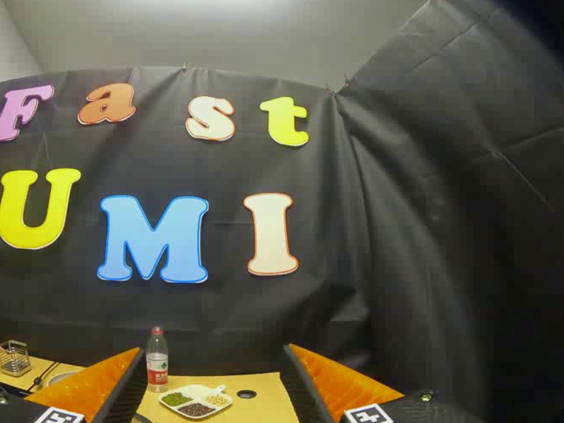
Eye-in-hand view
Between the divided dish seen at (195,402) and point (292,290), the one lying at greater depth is point (292,290).
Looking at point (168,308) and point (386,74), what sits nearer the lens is point (168,308).
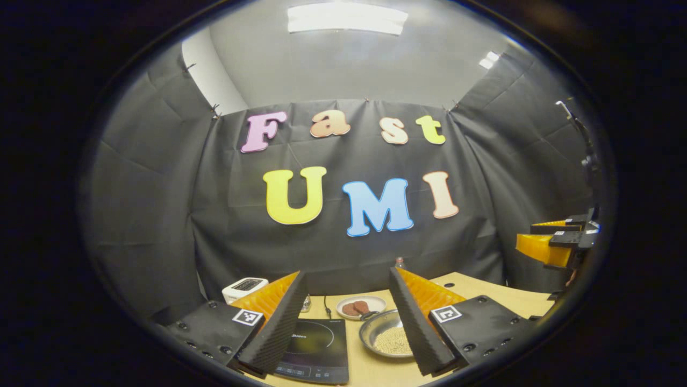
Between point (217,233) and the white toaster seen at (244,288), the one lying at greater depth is point (217,233).
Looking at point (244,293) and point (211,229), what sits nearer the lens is point (244,293).
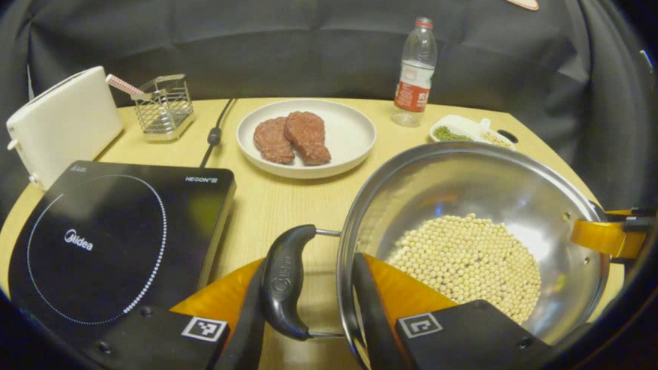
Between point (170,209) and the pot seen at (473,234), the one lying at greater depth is the pot seen at (473,234).
